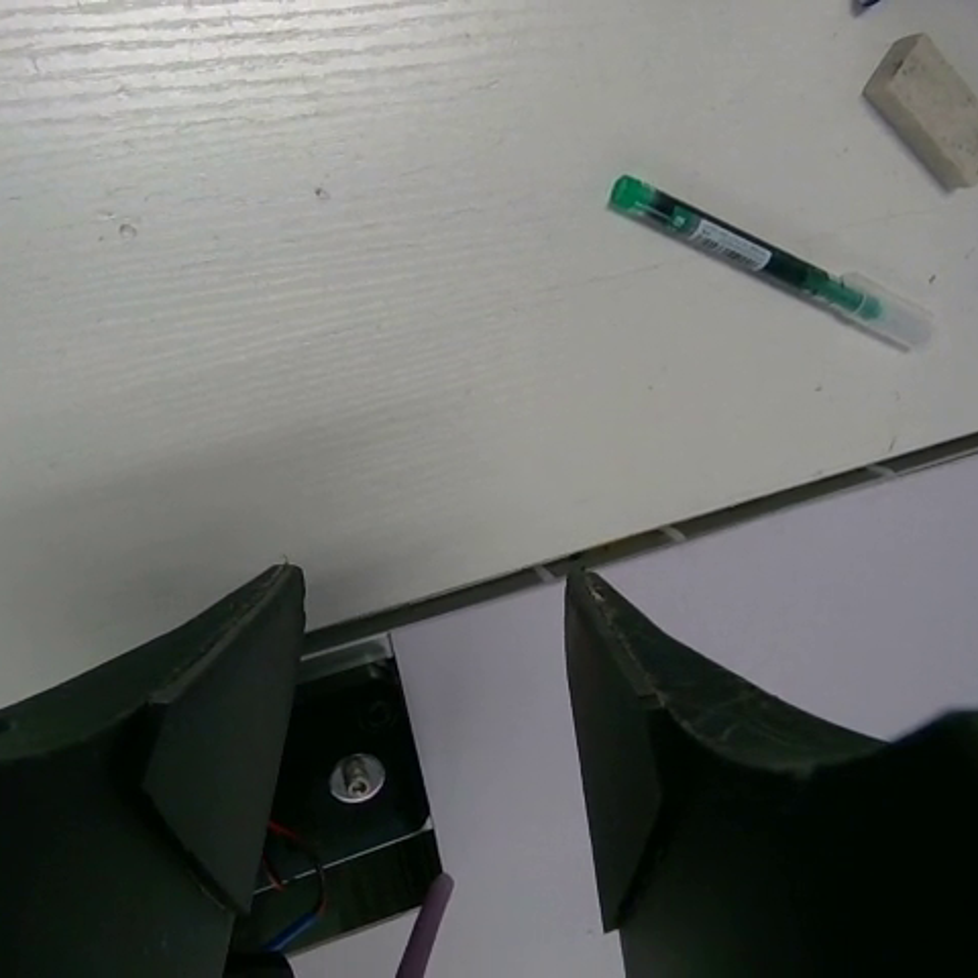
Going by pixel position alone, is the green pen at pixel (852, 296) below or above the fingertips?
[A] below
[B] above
[B]
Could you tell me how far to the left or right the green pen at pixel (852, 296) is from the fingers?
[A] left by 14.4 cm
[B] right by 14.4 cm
[B]
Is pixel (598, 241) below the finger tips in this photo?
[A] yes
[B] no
[B]
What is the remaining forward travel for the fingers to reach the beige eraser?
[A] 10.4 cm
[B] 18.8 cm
[B]
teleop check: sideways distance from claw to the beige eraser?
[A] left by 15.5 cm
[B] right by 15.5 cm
[B]
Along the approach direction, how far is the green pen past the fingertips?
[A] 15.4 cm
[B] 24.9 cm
[A]
